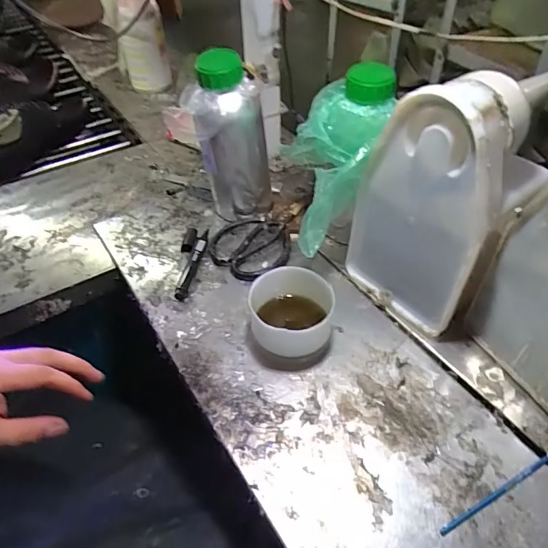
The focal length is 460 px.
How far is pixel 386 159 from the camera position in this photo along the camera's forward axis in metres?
0.464

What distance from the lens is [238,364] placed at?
1.640 feet

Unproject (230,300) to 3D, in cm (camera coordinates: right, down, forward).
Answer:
(-5.4, 3.3, 56.4)

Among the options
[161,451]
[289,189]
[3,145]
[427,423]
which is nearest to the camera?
[427,423]

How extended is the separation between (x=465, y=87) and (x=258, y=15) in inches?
15.05

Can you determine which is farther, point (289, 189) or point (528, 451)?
point (289, 189)

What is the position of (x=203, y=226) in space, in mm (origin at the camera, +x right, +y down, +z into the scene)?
(-103, -70, 673)

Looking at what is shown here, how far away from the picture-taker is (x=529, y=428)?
0.445 m

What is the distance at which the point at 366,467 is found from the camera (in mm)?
419

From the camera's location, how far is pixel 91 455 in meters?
0.616

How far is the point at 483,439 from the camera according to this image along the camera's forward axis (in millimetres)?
436

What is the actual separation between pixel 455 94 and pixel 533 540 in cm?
37.8

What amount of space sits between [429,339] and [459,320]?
0.137 feet

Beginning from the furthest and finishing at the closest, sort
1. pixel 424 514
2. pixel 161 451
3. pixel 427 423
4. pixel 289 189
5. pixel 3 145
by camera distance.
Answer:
pixel 3 145, pixel 289 189, pixel 161 451, pixel 427 423, pixel 424 514

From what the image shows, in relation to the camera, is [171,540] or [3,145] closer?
[171,540]

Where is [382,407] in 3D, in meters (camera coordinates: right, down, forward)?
(0.110, 0.135, 0.461)

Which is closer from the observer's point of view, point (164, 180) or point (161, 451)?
point (161, 451)

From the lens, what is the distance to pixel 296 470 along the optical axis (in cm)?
41.9

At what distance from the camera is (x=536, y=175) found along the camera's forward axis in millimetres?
481

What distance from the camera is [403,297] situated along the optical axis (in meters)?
0.556

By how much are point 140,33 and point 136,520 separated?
0.913 meters

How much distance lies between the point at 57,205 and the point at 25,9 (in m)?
1.374

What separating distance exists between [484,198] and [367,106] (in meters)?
0.177
